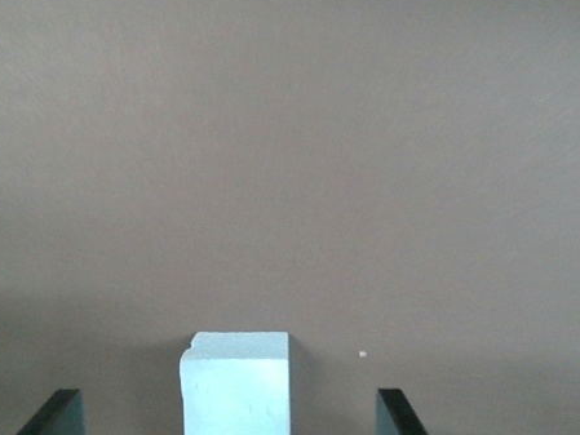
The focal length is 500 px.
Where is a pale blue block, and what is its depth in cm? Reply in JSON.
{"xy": [233, 371], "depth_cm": 26.6}
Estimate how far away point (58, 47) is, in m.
0.32
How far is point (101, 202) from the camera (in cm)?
32.6
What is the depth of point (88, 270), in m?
0.33
